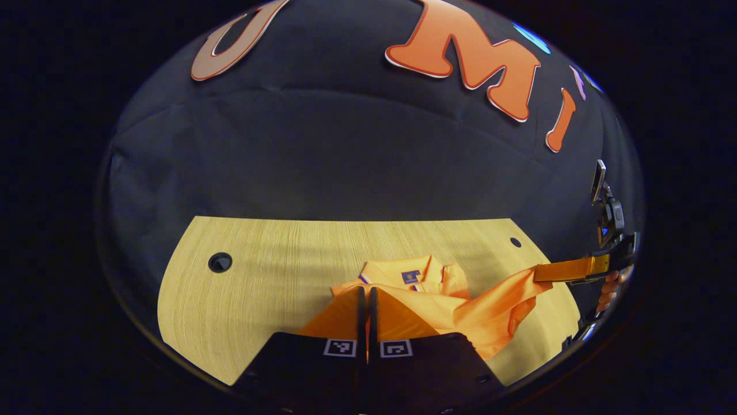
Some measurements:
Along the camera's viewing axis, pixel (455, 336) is 61 mm out.
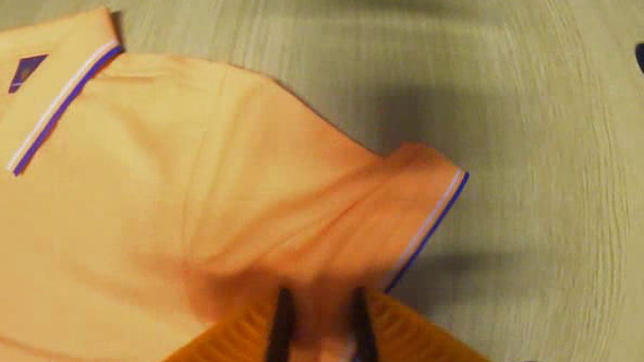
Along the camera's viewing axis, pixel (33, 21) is 177 mm out.
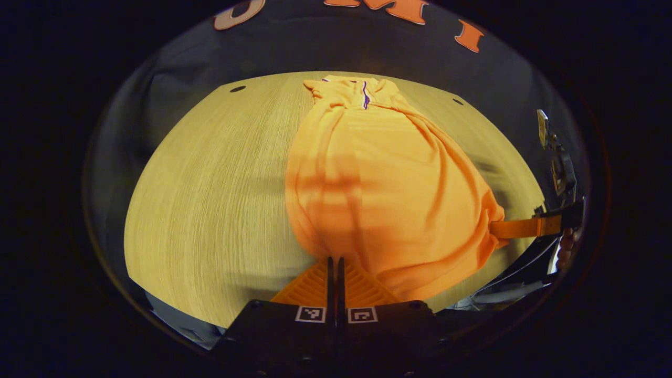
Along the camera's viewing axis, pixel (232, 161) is 212 mm out.
